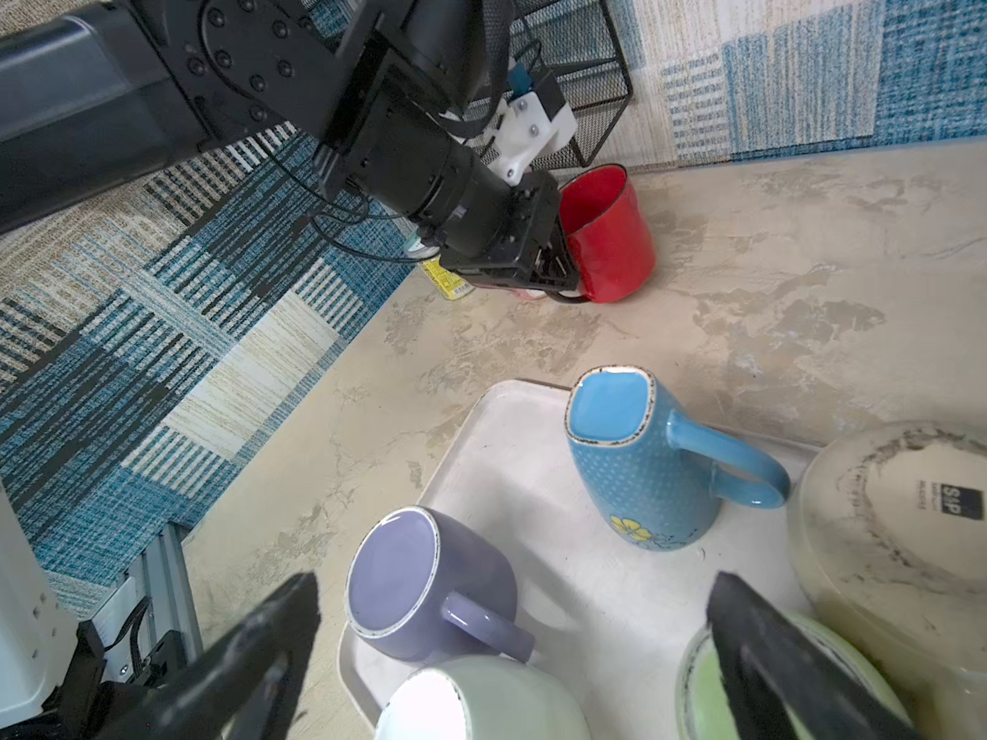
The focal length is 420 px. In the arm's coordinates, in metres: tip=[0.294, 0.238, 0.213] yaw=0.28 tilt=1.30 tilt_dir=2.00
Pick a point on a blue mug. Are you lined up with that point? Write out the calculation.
Blue mug: pixel (659, 466)
Where the gripper would land, going straight down: (690, 722)
Gap right in the picture ≈ 0.028 m (measured parallel to the ground, though from here the point appears left of the landing spot)
Gap up in the picture ≈ 0.088 m
Picture right, in the arm's axes = (cos(yaw), sin(yaw)) = (cos(0.28), sin(0.28)) = (0.961, 0.276)
Picture up, in the arm's axes = (-sin(yaw), cos(yaw)) = (-0.276, 0.961)
Move = gap right × picture right + gap up × picture up = 0.028 × (0.961, 0.276) + 0.088 × (-0.276, 0.961) = (0.003, 0.092) m
Goal = tip + move = (0.294, 0.238) + (0.003, 0.092) = (0.297, 0.330) m
Length of the move = √(0.003² + 0.092²) = 0.092 m
Lined up (within 0.02 m)? 0.092 ≥ 0.02, so no
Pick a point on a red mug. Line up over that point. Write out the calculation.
Red mug: pixel (605, 227)
Where the gripper would land, going straight down: (690, 722)
Gap right in the picture ≈ 0.040 m (measured parallel to the ground, though from here the point appears left of the landing spot)
Gap up in the picture ≈ 0.284 m
Picture right, in the arm's axes = (cos(yaw), sin(yaw)) = (cos(0.28), sin(0.28)) = (0.961, 0.276)
Picture up, in the arm's axes = (-sin(yaw), cos(yaw)) = (-0.276, 0.961)
Move = gap right × picture right + gap up × picture up = 0.040 × (0.961, 0.276) + 0.284 × (-0.276, 0.961) = (-0.040, 0.284) m
Goal = tip + move = (0.294, 0.238) + (-0.040, 0.284) = (0.254, 0.522) m
Length of the move = √((-0.040)² + 0.284²) = 0.287 m
Lined up before moving (within 0.02 m)? 0.287 ≥ 0.02, so no
